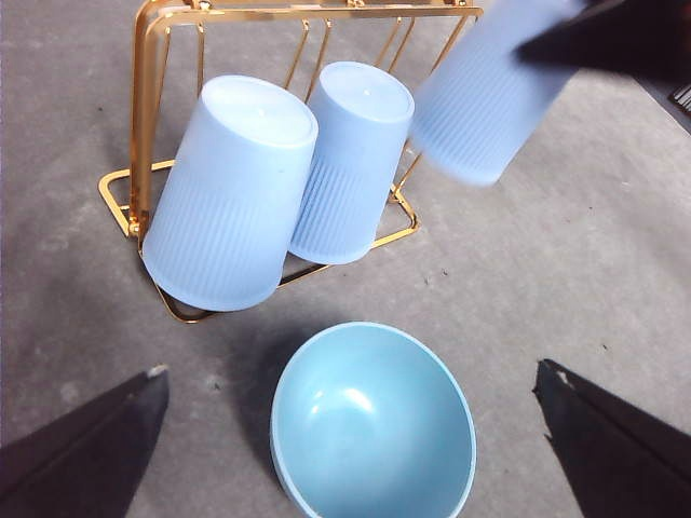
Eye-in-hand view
lens-to-point (x=92, y=434) distance = 3.6 inches
lens-to-bowl near (x=373, y=426) distance = 12.3 inches
lens-to-point (x=186, y=488) distance = 10.5 inches
lens-to-point (x=637, y=316) distance = 19.3 inches
lens-to-point (x=458, y=99) distance = 9.5 inches
lens-to-point (x=509, y=281) distance = 17.7 inches
point (x=515, y=99) camera range = 9.0 inches
